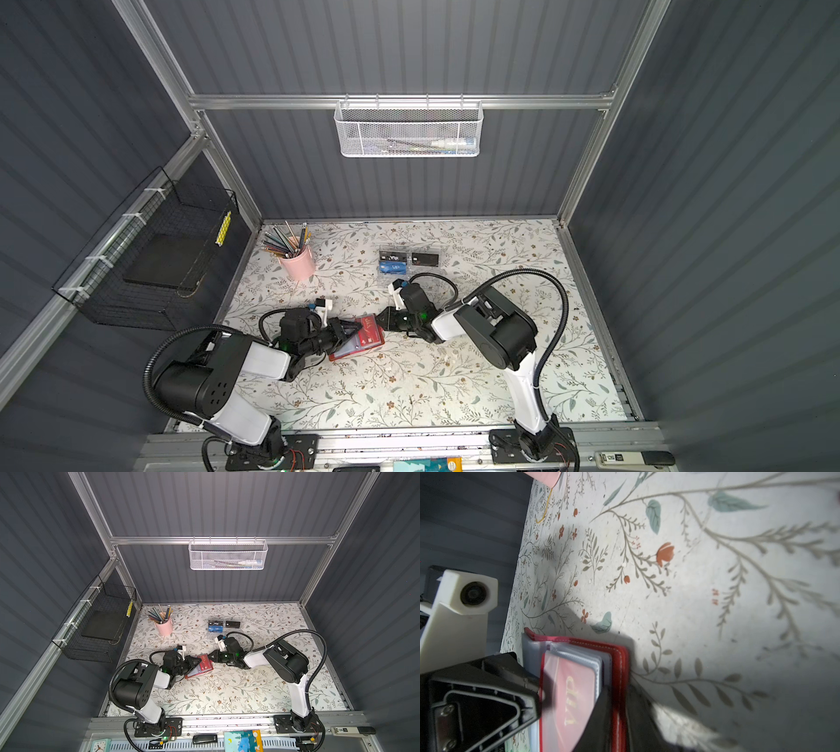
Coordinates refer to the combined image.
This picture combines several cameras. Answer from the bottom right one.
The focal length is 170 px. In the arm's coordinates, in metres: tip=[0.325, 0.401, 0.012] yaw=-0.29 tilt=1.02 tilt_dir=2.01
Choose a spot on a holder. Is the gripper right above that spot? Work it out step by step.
Holder: pixel (620, 661)
Where the gripper would land: (621, 696)
Gap right in the image: about 0.004 m
Gap up in the image: about 0.018 m
Image right, in the arm's axes = (cos(yaw), sin(yaw)) = (cos(-0.29), sin(-0.29)) = (0.958, -0.286)
Image up, in the arm's axes = (-sin(yaw), cos(yaw)) = (0.286, 0.958)
Move = gap right * image right + gap up * image up = 0.004 * (0.958, -0.286) + 0.018 * (0.286, 0.958) = (0.009, 0.016) m
New position = tip + move = (0.325, 0.401) + (0.009, 0.016) = (0.334, 0.417) m
Distance to move = sqrt(0.009^2 + 0.016^2) = 0.018 m
Lined up (within 0.02 m)? 0.018 < 0.02, so yes
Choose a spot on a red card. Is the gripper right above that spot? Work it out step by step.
Red card: pixel (568, 695)
Where the gripper would land: (621, 696)
Gap right in the image: about -0.027 m
Gap up in the image: about -0.002 m
Image right, in the arm's axes = (cos(yaw), sin(yaw)) = (cos(-0.29), sin(-0.29)) = (0.958, -0.286)
Image up, in the arm's axes = (-sin(yaw), cos(yaw)) = (0.286, 0.958)
Move = gap right * image right + gap up * image up = -0.027 * (0.958, -0.286) + (-0.002) * (0.286, 0.958) = (-0.026, 0.006) m
New position = tip + move = (0.325, 0.401) + (-0.026, 0.006) = (0.299, 0.407) m
Distance to move = sqrt((-0.026)^2 + 0.006^2) = 0.027 m
Lined up (within 0.02 m)? 0.027 >= 0.02, so no
